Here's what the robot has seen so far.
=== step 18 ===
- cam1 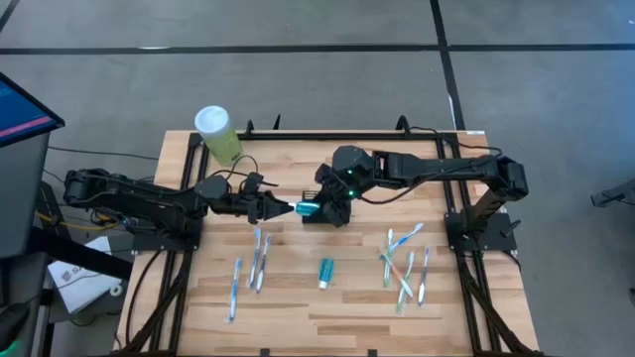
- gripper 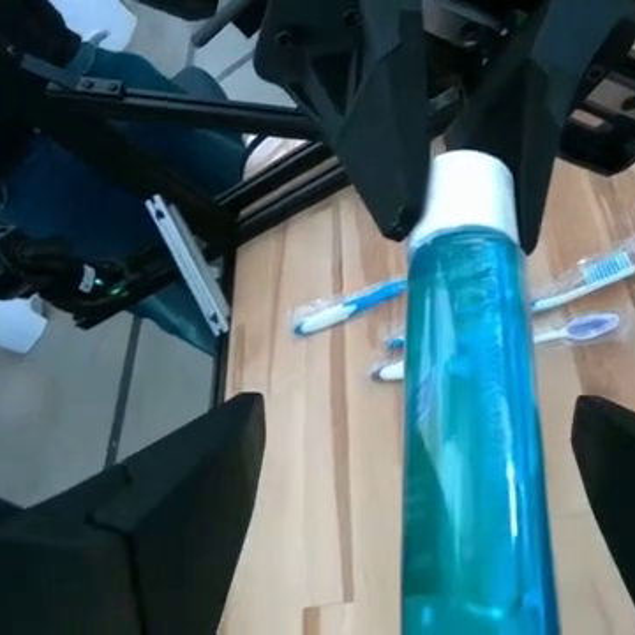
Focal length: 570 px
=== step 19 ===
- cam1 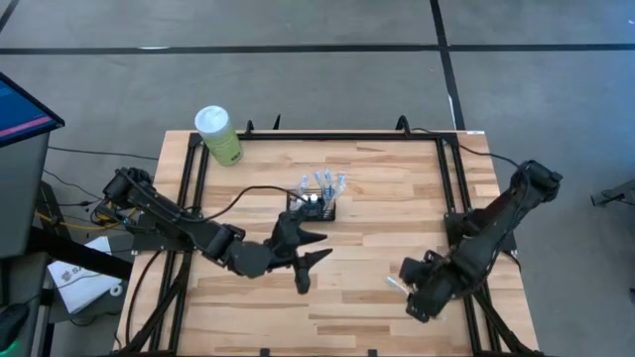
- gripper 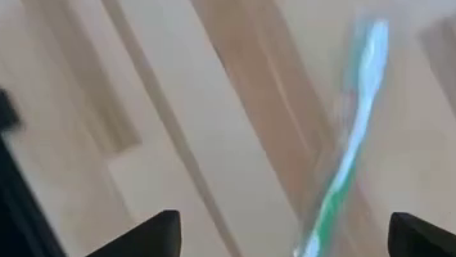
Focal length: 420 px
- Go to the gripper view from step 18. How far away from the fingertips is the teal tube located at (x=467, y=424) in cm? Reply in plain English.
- Distance is 2.4 centimetres.
